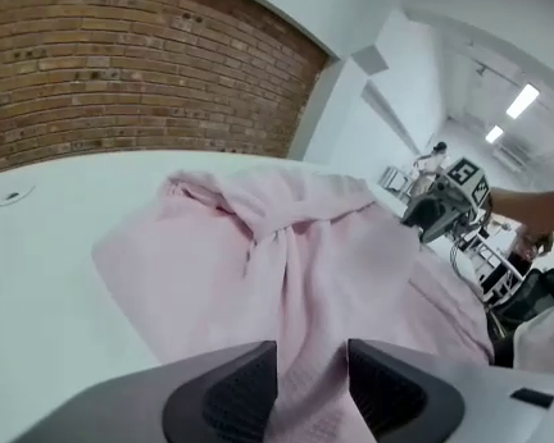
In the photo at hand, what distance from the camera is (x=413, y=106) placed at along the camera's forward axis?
2.65 metres

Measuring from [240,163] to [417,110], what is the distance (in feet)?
13.33

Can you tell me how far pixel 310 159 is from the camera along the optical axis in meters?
1.85

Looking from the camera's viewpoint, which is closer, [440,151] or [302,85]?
[302,85]

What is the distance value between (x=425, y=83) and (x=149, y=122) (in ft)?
12.54

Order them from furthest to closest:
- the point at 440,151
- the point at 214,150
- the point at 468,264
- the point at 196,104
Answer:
the point at 440,151 → the point at 214,150 → the point at 196,104 → the point at 468,264

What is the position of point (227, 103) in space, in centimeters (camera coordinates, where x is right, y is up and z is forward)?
(-34.7, 80.0, 124.0)

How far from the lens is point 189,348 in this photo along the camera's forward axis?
100 millimetres

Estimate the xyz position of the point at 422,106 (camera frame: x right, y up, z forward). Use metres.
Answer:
(2.645, 2.327, 2.858)

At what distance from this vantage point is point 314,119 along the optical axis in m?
1.62

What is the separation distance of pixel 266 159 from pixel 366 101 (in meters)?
2.40

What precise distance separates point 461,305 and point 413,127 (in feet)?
14.38

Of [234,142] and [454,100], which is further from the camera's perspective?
[454,100]

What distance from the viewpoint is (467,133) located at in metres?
3.96

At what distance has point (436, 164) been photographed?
332.3 centimetres

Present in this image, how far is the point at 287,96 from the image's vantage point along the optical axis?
1481mm

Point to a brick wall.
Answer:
(92, 81)

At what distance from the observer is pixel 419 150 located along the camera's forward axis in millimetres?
4426
